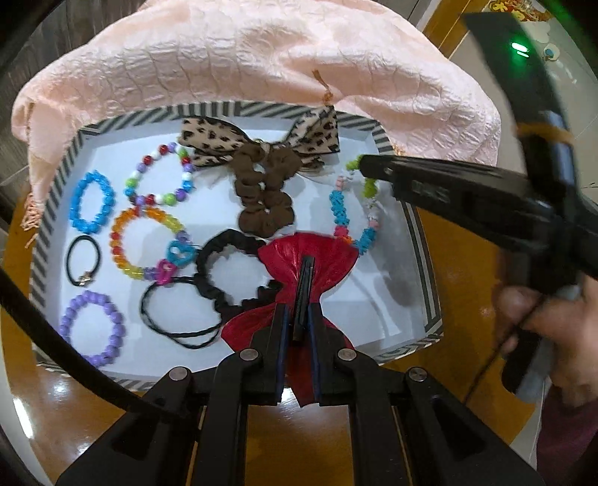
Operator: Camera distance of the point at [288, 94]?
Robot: roughly 21.0 centimetres
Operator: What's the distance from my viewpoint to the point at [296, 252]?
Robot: roughly 14.4 centimetres
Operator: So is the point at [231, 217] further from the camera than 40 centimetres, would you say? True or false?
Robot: false
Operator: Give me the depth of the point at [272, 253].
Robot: roughly 14.3 centimetres
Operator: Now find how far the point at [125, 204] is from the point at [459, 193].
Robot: roughly 22.8 centimetres
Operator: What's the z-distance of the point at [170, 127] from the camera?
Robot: roughly 17.7 centimetres
